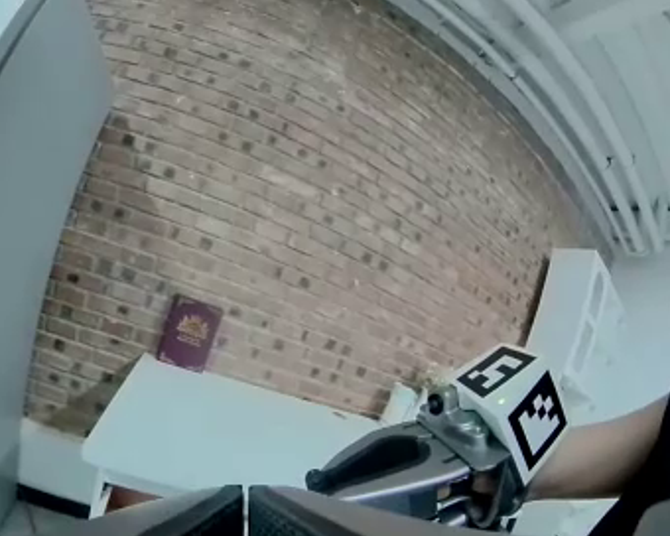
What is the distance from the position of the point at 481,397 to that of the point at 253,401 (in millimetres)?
743

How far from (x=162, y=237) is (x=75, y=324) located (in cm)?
39.1

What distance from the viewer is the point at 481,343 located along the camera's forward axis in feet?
4.760

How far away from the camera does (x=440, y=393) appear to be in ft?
0.771

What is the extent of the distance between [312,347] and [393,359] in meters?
0.367

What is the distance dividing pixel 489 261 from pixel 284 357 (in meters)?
1.075

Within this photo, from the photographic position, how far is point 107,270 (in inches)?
28.59

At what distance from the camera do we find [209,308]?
83.0 centimetres

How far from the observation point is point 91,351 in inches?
27.02

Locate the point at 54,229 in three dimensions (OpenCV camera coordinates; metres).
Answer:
(-0.706, -0.149, 0.571)

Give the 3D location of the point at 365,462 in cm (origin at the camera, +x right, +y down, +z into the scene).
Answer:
(3.3, 15.2, 21.3)

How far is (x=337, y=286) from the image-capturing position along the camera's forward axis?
107.8cm

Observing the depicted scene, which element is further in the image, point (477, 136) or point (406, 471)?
point (477, 136)

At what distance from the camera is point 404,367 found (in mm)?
1230

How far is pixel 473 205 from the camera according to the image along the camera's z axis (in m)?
1.404

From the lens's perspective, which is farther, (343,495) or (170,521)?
(343,495)

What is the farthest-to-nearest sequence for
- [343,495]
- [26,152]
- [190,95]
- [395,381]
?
[395,381] → [190,95] → [26,152] → [343,495]

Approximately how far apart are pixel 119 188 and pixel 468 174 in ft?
4.529

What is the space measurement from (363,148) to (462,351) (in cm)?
96.9

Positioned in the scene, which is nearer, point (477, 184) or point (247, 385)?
point (247, 385)

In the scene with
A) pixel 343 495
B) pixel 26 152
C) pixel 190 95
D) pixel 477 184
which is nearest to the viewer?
pixel 343 495

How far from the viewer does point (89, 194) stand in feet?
2.326

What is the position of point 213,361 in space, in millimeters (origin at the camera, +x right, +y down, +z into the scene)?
(-383, 296, 870)
